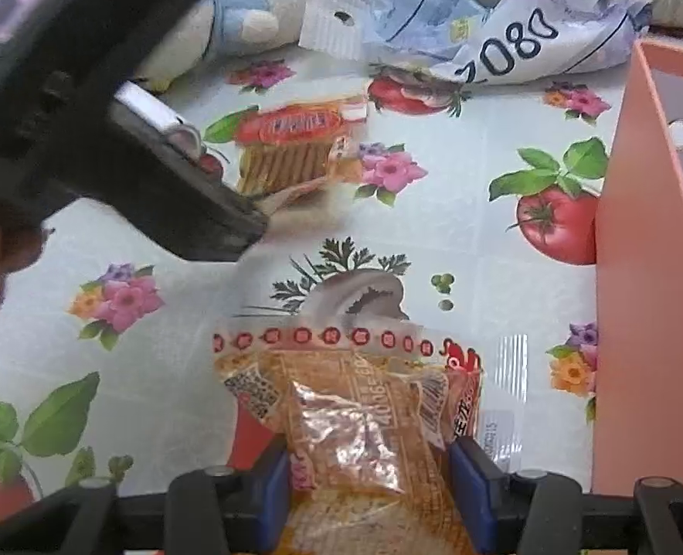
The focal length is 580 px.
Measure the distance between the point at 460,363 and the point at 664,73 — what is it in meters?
0.22

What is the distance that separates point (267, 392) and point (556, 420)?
0.15 m

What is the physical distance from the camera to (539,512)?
0.254 ft

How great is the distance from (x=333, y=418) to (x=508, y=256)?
20.7cm

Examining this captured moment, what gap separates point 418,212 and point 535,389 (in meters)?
0.13

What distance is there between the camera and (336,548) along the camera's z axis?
4.66 inches

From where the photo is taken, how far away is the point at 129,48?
0.12 m

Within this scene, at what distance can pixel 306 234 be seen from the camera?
1.082 ft

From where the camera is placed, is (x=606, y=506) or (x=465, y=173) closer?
(x=606, y=506)

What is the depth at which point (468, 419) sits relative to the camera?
139 mm

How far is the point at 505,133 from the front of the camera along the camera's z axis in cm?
38.5

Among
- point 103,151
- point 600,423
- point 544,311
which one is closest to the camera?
point 103,151

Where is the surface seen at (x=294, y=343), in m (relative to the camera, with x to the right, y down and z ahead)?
(-0.012, 0.017, 0.148)

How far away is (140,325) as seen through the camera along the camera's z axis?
0.29m

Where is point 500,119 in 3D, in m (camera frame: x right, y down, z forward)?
(0.115, -0.117, 0.398)

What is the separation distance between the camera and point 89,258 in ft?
1.09

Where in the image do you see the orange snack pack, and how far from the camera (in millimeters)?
(355,444), 129 millimeters

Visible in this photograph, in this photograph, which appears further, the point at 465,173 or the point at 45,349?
the point at 465,173

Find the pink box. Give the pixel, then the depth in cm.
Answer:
[655, 327], 16.6 cm
